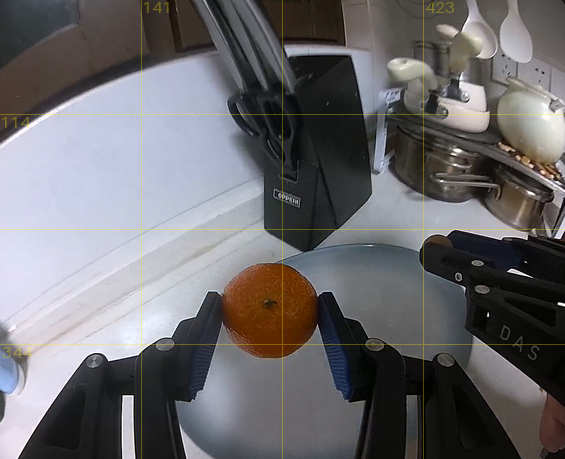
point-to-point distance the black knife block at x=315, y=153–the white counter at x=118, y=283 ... 28.2 cm.
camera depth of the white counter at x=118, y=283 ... 26.3 cm.
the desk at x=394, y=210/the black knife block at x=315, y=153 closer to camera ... The black knife block.
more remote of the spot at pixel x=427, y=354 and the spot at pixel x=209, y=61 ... The spot at pixel x=209, y=61.
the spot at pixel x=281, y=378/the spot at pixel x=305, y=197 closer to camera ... The spot at pixel x=281, y=378.
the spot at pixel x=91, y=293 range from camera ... 24.0 cm.
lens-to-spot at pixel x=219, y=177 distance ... 31.5 cm.
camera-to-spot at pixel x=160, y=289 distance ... 28.5 cm.
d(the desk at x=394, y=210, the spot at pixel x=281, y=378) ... 30.4 cm.
